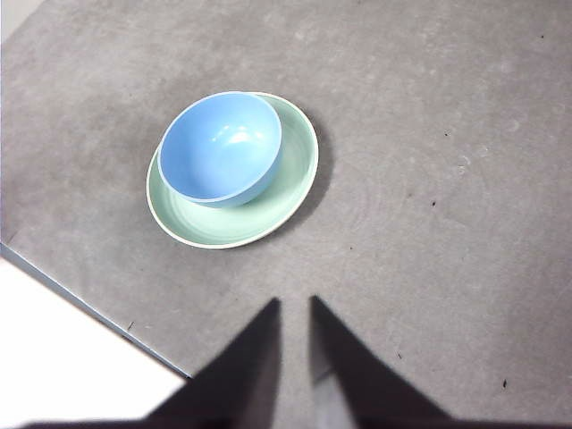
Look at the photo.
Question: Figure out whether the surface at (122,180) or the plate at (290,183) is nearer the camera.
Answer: the plate at (290,183)

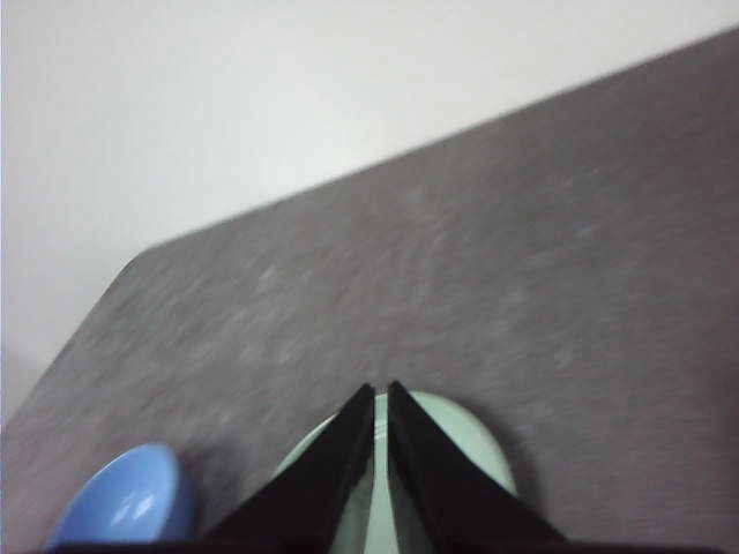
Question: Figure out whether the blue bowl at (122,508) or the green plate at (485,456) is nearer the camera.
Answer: the green plate

